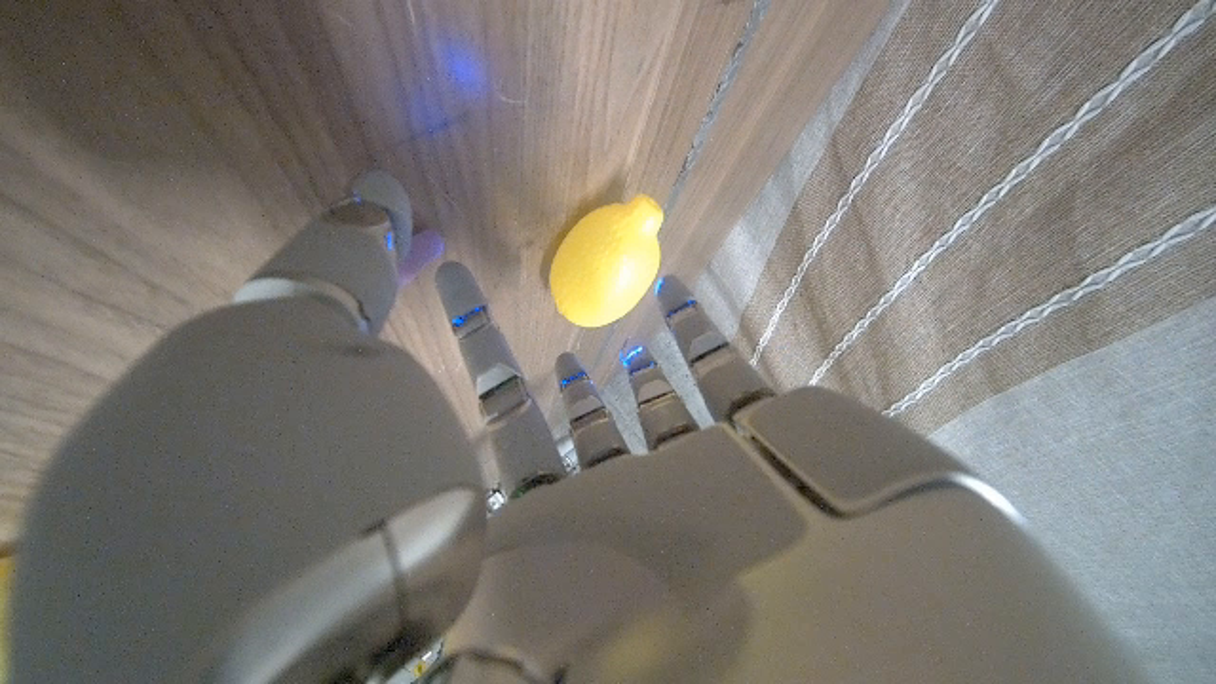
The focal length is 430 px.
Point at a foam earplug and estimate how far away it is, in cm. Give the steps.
Pixel: (605, 263)
Edges: (561, 315), (659, 203)
Apparent size = √((659 - 561)² + (315 - 203)²) = 149 px
Actual size ≈ 8.0 cm
Distance = focal length · actual size / apparent size = 430 · 8.0 / 149 = 23.1 cm
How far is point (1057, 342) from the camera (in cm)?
42.1
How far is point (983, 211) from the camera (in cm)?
40.9
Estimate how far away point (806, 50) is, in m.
0.31
